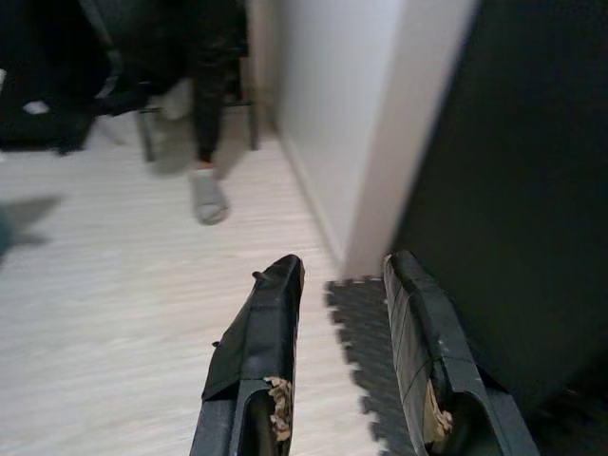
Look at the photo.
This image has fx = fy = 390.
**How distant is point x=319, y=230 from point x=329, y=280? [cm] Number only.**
18.3

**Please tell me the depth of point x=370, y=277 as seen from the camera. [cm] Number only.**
104.9

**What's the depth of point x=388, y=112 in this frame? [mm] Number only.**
716

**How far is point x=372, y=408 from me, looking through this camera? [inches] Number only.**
31.7

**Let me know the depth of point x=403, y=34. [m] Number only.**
0.621

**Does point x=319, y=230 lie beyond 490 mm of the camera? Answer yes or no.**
Yes.

